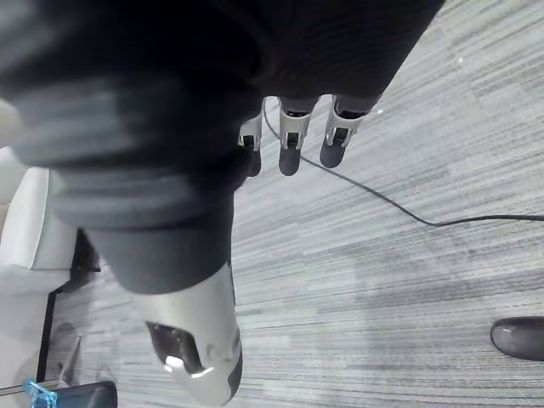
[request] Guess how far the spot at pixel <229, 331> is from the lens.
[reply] 3.0 inches
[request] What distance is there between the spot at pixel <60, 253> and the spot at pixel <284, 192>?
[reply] 52.3 inches
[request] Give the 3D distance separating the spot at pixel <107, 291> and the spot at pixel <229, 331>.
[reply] 69.8 inches
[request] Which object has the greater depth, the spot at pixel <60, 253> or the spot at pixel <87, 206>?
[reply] The spot at pixel <60, 253>
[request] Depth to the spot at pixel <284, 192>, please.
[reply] 32.5 inches
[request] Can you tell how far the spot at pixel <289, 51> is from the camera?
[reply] 2.4 inches
